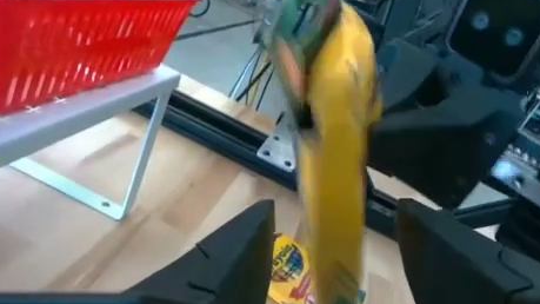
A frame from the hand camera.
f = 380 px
* **the red basket at pixel <54, 18> offset left or right of the jaws (cm; positive means right):** -10.9
* **Fingers up or down in cam image for the red basket at pixel <54, 18>:** up
* **the red basket at pixel <54, 18> axial distance ahead of gripper (cm):** 6.0
